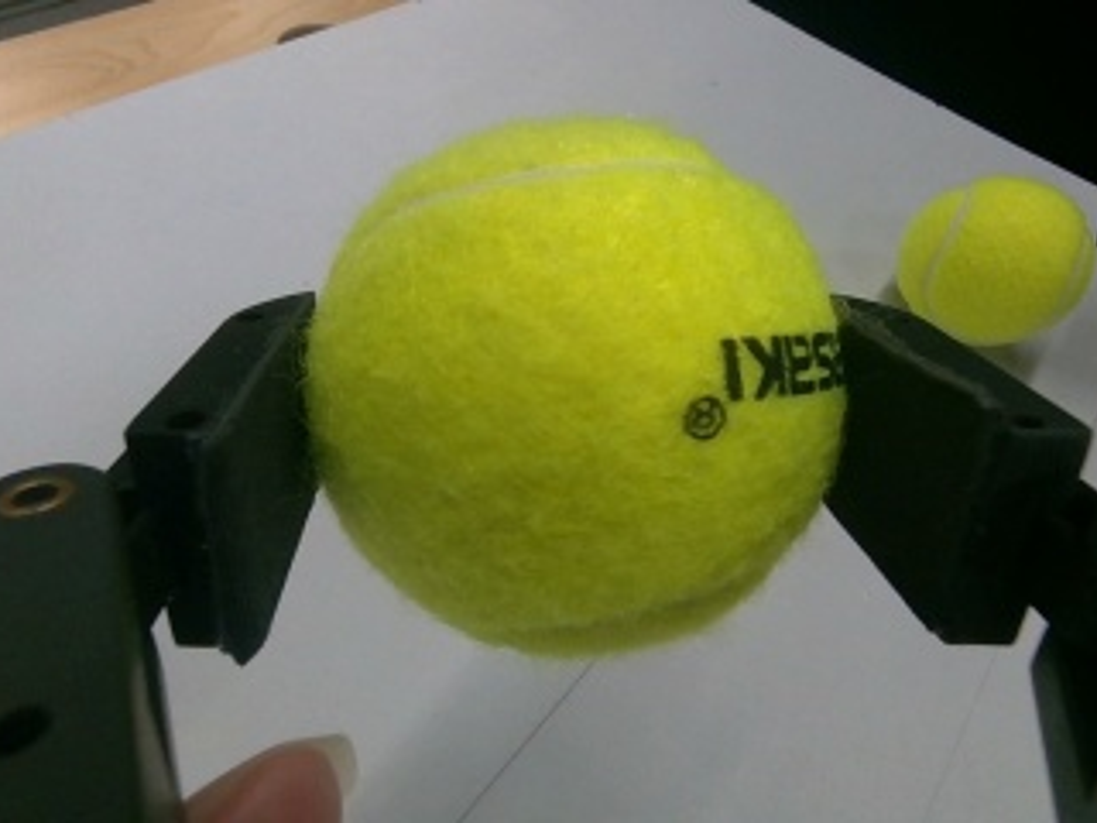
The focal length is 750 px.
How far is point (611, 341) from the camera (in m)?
0.08
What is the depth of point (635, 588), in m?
0.09
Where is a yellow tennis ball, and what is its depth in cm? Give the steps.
Location: (999, 252)
Endpoints: (968, 187), (1023, 338)
Size in pixels = √((1023 - 968)² + (338 - 187)²) = 161 px
Physical size ≈ 6.3 cm
Depth = focal length × physical size / size in pixels = 750 × 6.3 / 161 = 29.3 cm
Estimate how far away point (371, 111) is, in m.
0.34
